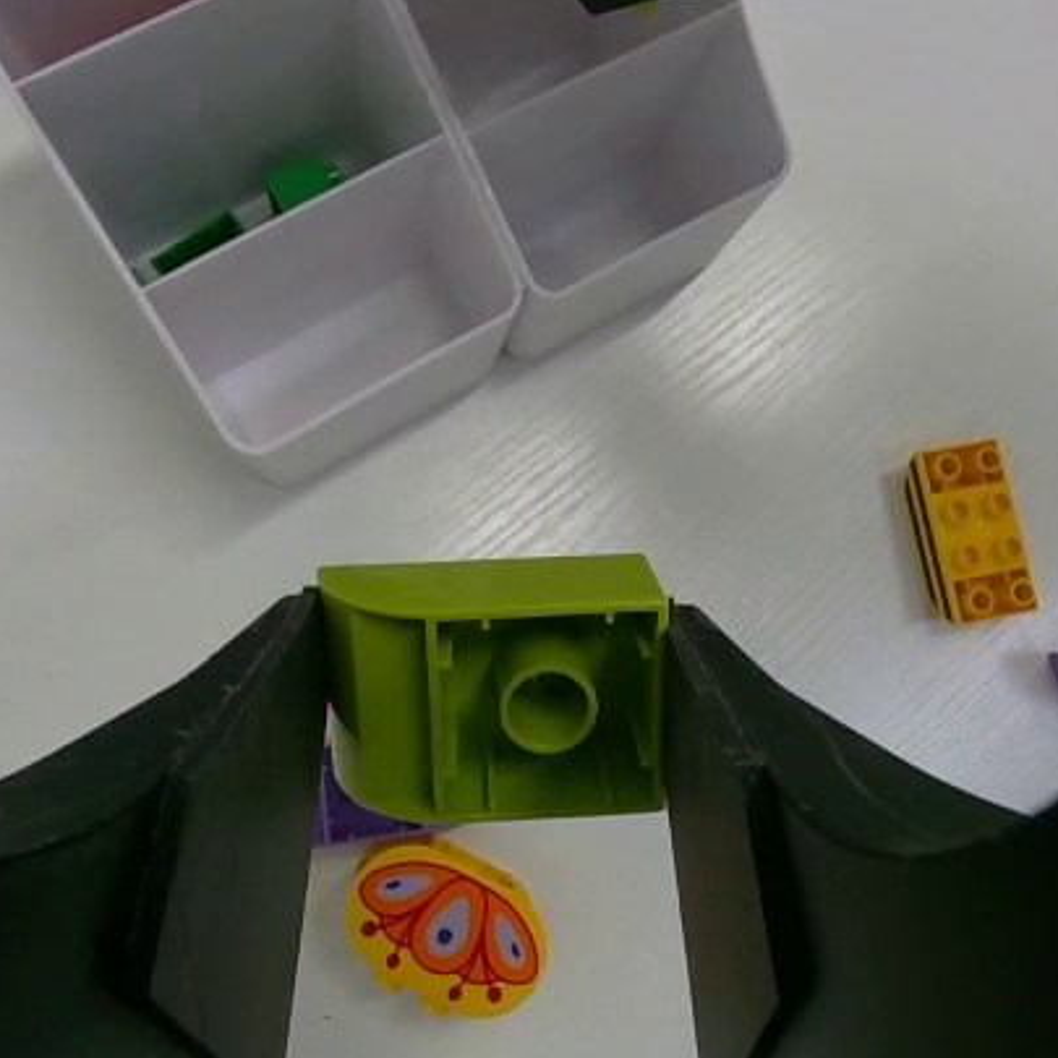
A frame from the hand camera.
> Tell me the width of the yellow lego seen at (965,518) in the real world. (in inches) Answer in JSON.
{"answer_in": 1.4}
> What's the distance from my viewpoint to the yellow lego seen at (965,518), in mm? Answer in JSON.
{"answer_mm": 357}
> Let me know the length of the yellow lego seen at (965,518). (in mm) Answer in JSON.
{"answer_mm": 62}
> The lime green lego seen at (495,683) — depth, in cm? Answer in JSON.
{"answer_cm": 13.8}
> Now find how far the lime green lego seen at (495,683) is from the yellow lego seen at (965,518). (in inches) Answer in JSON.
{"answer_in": 10.6}
